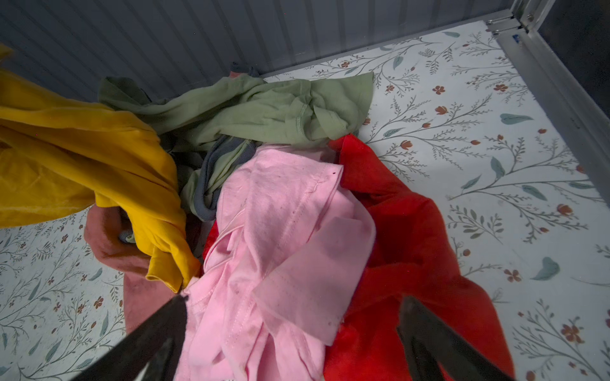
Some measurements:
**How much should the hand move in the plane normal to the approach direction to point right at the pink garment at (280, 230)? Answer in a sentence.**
It's 0.010 m left and 0.025 m down in the gripper's frame.

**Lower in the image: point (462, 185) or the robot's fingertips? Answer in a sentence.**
In the image, the robot's fingertips appear lower than point (462, 185).

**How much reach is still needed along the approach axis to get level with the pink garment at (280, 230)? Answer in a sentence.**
Measured along the approach axis, the fingertips are short of the pink garment at (280, 230) by 0.084 m.

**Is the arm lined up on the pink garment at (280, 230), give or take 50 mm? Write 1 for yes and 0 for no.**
1

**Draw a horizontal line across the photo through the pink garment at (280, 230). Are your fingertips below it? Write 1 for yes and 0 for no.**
1.

